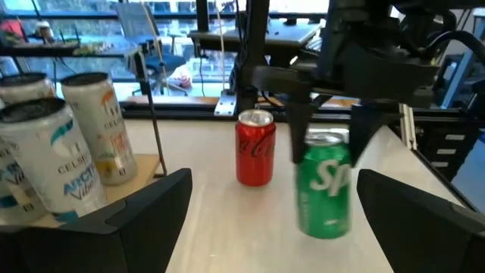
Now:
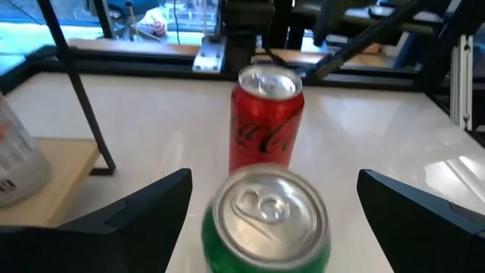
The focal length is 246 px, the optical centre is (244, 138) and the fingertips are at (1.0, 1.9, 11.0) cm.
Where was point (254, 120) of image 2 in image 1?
[246, 138]
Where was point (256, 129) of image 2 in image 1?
[248, 143]
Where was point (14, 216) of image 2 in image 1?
[123, 189]
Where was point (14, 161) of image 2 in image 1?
[125, 160]
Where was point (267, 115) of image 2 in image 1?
[254, 135]
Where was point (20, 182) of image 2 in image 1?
[126, 171]
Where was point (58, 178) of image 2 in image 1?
[141, 173]
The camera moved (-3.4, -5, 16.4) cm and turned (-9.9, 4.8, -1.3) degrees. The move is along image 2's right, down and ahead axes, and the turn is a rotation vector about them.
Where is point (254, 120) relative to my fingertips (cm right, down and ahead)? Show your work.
Match in image 1: (246, 138)
Lens distortion: small
With the camera's turn undone = (246, 138) rotated by (9.9, -4.8, 1.3) degrees = (226, 95)
Parallax in x = 226 - 254 = -28 px
Pixels from centre = 226 - 244 = -18 px
Depth = (focal length × move right - pixels from centre × move ahead) / parallax = (246 × (-3.4) - (-18) × 16.4) / (-28) = (-836.4 - (-295.2)) / (-28) = -541.2 / (-28) = 19.3 cm
Right of the camera = (x - centre x) × depth / focal length = (254 - 244) × 19.3 / 246 = 0.8 cm
Down from the camera = (y - centre y) × depth / focal length = (120 - 138) × 19.3 / 246 = -1.4 cm
From the fingertips = (right, down, depth) - fingertips = (0.8, -1.4, 19.3) - (1.0, 1.9, 11.0) = (-0.2, -3.3, 8.3) cm
If I closed now, would that point be between the fingertips? no
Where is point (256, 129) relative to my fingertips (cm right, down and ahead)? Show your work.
Match in image 1: (248, 143)
Lens distortion: small
With the camera's turn undone = (248, 143) rotated by (9.9, -4.8, 1.3) degrees = (228, 100)
Parallax in y = 100 - 129 = -29 px
Pixels from centre = 100 - 138 = -38 px
Depth = (focal length × move down - pixels from centre × move ahead) / parallax = (246 × (-5) - (-38) × 16.4) / (-29) = (-1230 - (-623.2)) / (-29) = -606.8 / (-29) = 20.9 cm
Right of the camera = (x - centre x) × depth / focal length = (256 - 244) × 20.9 / 246 = 1.0 cm
Down from the camera = (y - centre y) × depth / focal length = (129 - 138) × 20.9 / 246 = -0.8 cm
From the fingertips = (right, down, depth) - fingertips = (1.0, -0.8, 20.9) - (1.0, 1.9, 11.0) = (0.0, -2.7, 9.9) cm
If I closed now, would that point be between the fingertips? no
